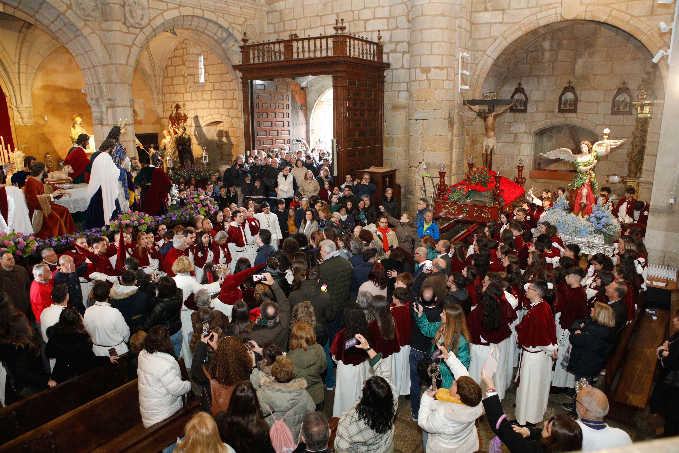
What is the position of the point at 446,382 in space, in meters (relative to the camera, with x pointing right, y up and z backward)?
(0.91, -1.33, -3.93)

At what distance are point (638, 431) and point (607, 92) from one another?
10884 mm

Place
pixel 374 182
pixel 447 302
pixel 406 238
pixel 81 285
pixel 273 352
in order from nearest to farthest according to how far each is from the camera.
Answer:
pixel 273 352
pixel 447 302
pixel 81 285
pixel 406 238
pixel 374 182

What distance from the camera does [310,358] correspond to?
12.2 feet

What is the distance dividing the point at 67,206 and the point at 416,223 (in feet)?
19.1

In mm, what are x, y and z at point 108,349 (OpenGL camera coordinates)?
(-2289, -1216, -4566)

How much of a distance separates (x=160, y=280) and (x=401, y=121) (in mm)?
9601

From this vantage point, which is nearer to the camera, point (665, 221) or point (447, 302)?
point (447, 302)

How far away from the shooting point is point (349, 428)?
2.96 metres

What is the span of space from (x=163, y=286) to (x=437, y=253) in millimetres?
3383

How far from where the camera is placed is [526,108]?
13781 millimetres

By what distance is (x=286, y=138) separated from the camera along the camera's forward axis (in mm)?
15172

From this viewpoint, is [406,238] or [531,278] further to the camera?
[406,238]

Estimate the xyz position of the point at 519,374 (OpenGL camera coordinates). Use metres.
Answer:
(1.78, -1.46, -4.58)

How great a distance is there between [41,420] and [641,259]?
6815mm

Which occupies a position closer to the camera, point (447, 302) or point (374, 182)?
point (447, 302)

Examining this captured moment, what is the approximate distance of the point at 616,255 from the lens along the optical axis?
659cm

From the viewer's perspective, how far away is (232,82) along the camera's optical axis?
14820mm

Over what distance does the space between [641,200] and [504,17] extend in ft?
18.2

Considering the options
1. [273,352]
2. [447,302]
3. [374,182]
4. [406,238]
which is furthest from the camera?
[374,182]

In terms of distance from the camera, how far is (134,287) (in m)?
4.64

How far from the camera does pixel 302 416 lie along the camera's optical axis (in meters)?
3.36

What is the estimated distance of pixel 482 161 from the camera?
45.2 ft
